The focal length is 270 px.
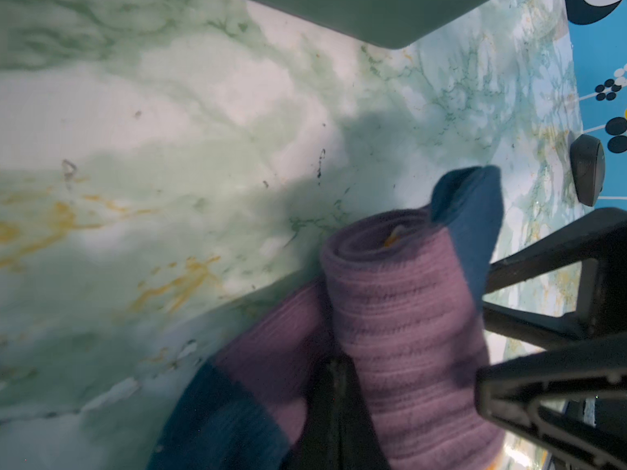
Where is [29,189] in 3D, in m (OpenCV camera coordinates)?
(-0.063, -0.010, 0.067)

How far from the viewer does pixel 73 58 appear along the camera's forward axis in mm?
70

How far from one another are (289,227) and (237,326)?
0.116ft

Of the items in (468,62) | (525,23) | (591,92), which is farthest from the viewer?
(591,92)

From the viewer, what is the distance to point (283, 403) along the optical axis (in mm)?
95

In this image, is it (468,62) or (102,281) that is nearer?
(102,281)

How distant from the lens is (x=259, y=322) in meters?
0.09

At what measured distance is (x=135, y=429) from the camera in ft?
0.26

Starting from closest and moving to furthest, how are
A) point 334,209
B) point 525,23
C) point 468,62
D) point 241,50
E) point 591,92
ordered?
point 241,50 → point 334,209 → point 468,62 → point 525,23 → point 591,92

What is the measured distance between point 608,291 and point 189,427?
157 mm

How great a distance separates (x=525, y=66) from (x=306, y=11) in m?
0.28

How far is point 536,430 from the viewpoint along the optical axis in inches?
3.01

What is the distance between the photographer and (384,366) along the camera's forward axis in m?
0.09

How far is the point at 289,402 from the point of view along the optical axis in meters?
0.10

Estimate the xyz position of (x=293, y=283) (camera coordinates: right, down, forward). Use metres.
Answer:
(-0.007, 0.016, 0.104)

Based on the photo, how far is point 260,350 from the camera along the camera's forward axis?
92 mm

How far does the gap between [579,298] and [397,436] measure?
0.10m

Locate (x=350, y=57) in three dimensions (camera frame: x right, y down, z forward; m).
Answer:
(0.018, -0.077, 0.120)

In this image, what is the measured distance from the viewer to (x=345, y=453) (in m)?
0.06

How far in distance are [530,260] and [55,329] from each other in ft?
0.50

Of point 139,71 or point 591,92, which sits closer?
point 139,71

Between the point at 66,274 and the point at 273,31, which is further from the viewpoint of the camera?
the point at 273,31

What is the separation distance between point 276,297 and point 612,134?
63.2 cm
